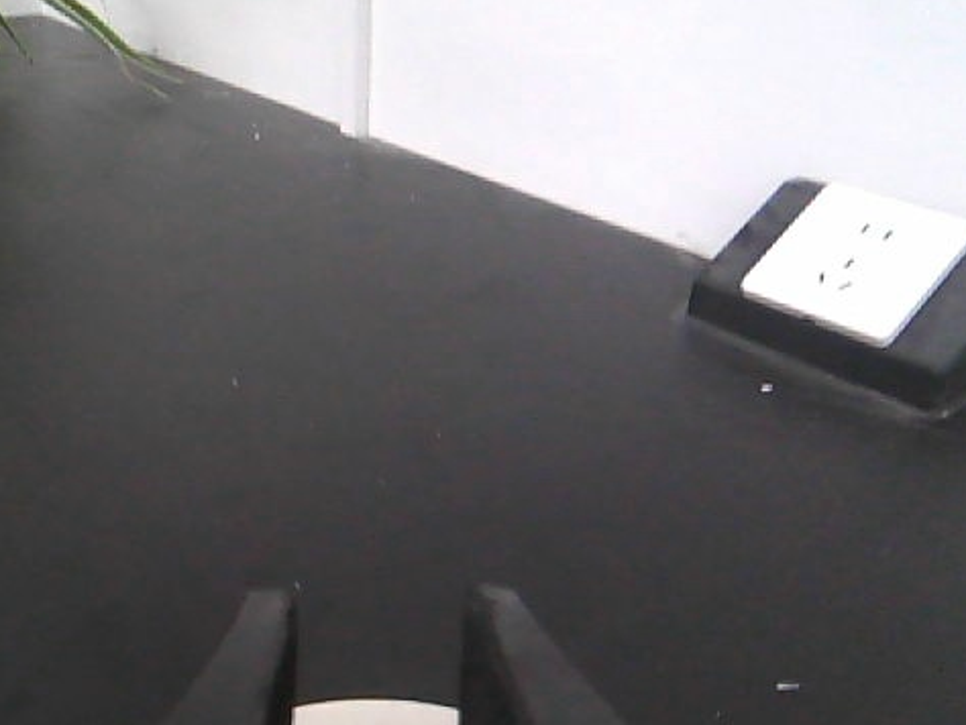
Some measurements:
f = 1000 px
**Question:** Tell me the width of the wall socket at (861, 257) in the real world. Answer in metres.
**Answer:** 0.085 metres

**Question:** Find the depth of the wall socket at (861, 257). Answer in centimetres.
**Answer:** 53.5 centimetres

